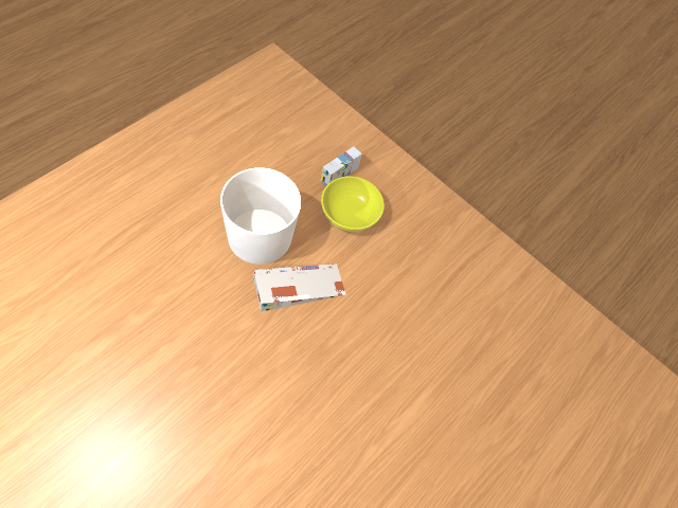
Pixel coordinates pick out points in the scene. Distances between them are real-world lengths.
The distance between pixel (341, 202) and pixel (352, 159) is 79 mm.
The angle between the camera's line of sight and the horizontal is 60°.
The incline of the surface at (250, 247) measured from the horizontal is 86°.
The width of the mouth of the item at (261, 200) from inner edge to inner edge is 116 mm.
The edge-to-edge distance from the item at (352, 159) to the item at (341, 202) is 7 mm.
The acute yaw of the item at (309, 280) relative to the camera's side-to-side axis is 16°.
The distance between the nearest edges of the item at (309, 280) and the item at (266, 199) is 21 mm.
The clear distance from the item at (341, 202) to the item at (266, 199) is 54 mm.
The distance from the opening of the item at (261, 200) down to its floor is 105 mm.
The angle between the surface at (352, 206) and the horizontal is 0°.
